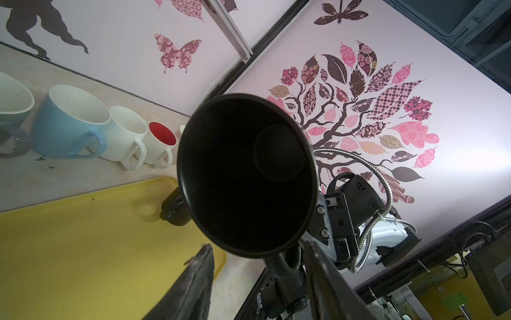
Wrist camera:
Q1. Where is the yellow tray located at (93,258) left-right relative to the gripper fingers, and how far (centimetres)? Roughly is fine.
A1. left 25 centimetres

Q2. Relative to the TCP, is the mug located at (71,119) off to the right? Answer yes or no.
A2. no

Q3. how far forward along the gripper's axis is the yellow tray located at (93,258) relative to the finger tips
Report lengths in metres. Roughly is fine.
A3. approx. 0.11 metres

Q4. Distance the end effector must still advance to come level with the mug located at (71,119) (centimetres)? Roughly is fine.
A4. approx. 21 centimetres

